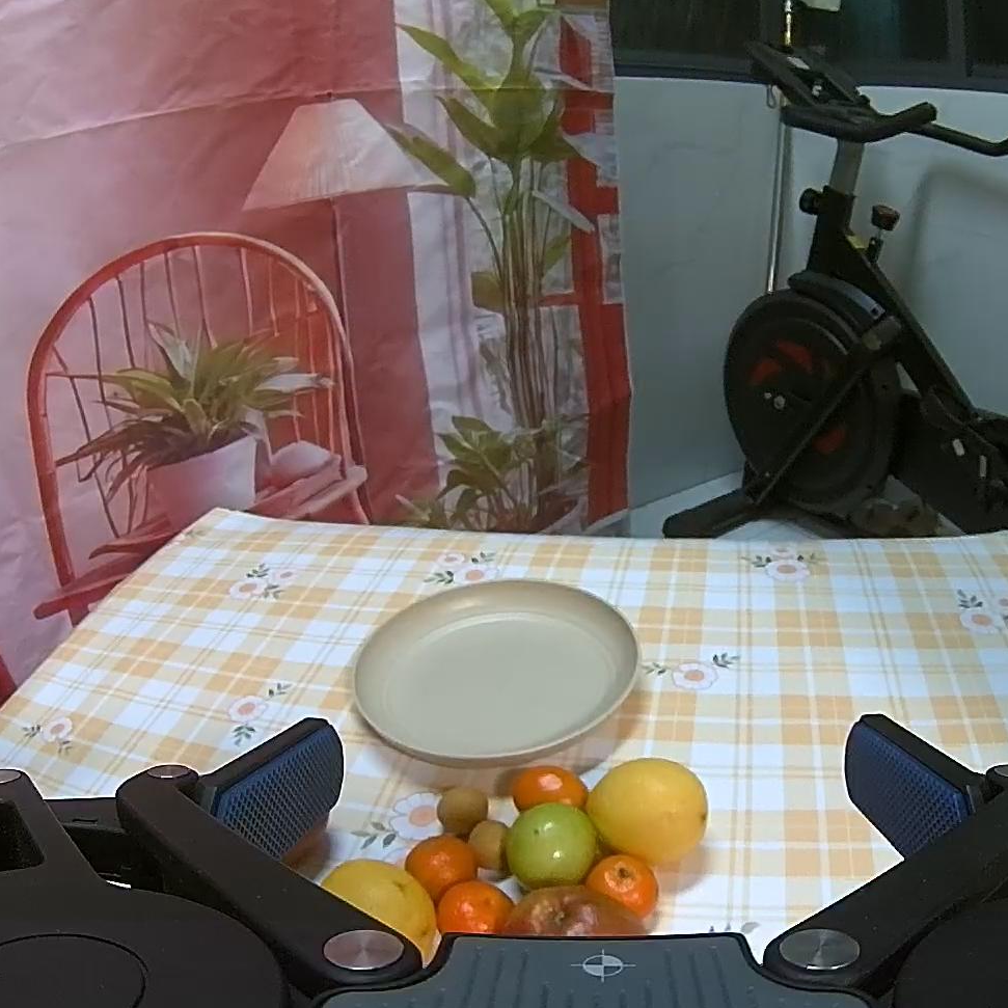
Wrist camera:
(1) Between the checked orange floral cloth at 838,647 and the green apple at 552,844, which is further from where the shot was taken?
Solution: the checked orange floral cloth
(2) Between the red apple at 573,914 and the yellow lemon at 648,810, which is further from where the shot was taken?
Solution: the yellow lemon
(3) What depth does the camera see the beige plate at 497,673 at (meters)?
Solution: 0.542 m
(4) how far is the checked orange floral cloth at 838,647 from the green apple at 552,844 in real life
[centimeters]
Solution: 28.2 cm
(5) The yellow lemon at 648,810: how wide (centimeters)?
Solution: 6.1 cm
